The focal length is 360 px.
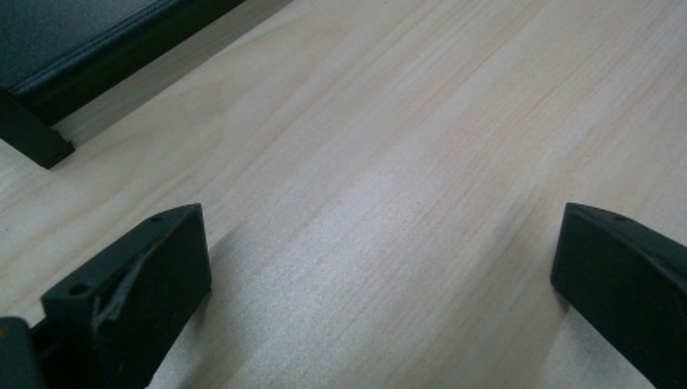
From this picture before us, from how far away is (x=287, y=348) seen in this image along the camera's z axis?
0.10m

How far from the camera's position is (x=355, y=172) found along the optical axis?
0.435ft

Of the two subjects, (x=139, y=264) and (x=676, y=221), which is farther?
(x=676, y=221)

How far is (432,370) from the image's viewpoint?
0.336 feet

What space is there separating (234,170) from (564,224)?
0.11m

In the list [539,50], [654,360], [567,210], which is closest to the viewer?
[654,360]

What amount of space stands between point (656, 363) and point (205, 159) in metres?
0.14

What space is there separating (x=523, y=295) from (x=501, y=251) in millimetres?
15

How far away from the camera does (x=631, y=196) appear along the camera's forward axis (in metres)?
0.13

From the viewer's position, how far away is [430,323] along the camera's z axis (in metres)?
0.11

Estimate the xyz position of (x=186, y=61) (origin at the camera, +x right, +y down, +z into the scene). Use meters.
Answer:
(-0.073, -0.062, 0.165)

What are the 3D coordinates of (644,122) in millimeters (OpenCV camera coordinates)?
(122, -29, 144)

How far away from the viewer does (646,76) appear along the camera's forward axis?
0.16 meters

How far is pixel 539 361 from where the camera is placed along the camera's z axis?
10.3cm

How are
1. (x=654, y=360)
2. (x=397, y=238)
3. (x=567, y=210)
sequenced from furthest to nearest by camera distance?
(x=397, y=238)
(x=567, y=210)
(x=654, y=360)

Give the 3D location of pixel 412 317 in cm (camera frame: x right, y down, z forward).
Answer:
(2.1, 3.8, 11.0)

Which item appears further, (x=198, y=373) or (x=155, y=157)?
(x=155, y=157)

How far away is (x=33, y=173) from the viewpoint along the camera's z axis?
139 millimetres

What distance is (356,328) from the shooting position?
108mm

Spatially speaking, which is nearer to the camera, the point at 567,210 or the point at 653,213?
the point at 567,210

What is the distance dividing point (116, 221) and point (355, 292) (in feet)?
0.28

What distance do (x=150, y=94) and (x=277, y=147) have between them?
0.07 metres

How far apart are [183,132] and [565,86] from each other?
6.40 inches
